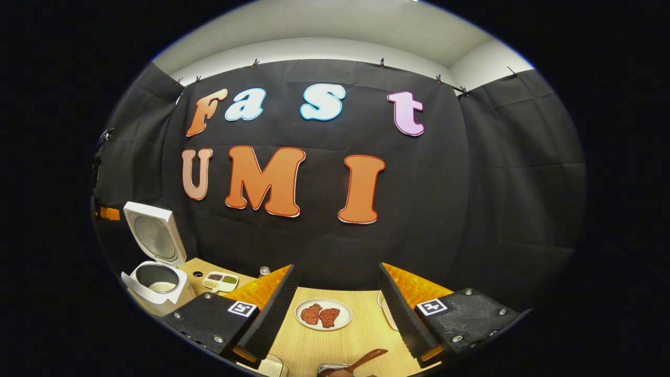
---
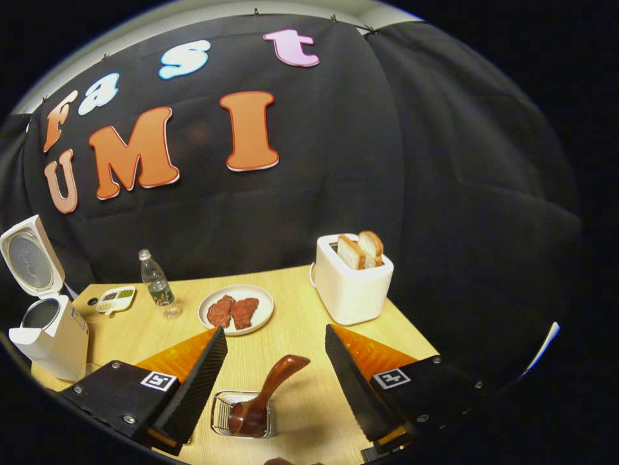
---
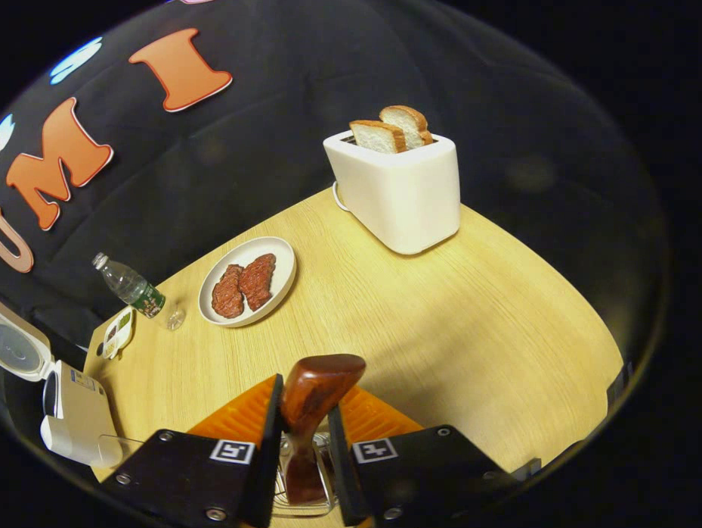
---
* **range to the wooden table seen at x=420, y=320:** 26.4 cm
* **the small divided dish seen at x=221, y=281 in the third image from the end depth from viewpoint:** 48.0 cm
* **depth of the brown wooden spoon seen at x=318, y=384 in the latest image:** 8.9 cm
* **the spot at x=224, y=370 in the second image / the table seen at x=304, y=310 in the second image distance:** 25.6 cm
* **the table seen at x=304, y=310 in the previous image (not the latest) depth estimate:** 48.4 cm
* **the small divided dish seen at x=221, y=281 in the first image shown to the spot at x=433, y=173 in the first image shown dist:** 105.7 cm
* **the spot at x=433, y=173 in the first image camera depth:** 62.9 cm
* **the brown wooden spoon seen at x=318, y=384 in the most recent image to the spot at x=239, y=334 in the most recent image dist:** 28.3 cm
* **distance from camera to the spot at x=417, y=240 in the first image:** 63.4 cm
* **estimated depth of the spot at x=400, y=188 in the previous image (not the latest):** 69.9 cm
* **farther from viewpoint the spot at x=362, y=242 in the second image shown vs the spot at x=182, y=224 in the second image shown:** the spot at x=182, y=224 in the second image shown
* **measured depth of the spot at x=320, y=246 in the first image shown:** 63.5 cm
